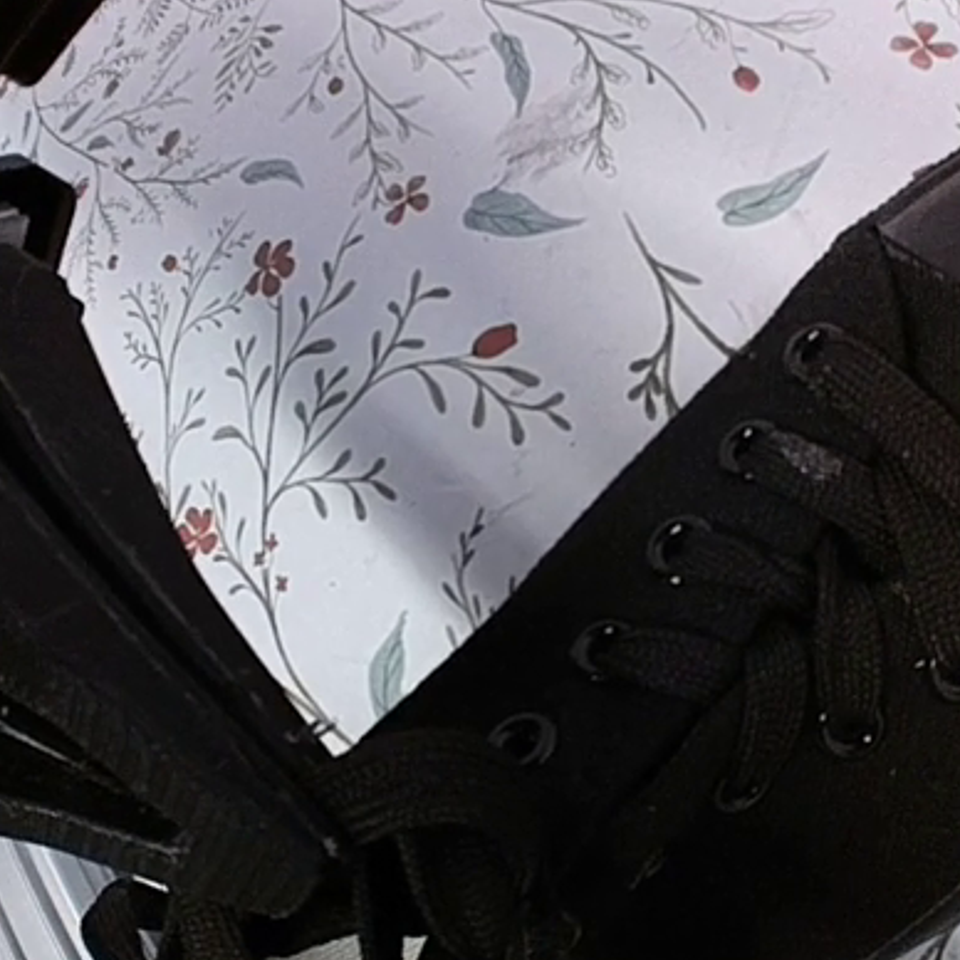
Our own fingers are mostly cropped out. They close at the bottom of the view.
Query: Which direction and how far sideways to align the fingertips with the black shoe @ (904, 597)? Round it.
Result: Lining my fingers up with the black shoe @ (904, 597) takes a sideways move of 2 inches to the right.
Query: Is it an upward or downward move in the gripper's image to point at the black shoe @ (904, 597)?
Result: Seen from the hand camera, aiming at the black shoe @ (904, 597) calls for a shift up.
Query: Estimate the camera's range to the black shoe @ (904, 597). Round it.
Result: In this image, the depth of the black shoe @ (904, 597) is roughly 4 inches.
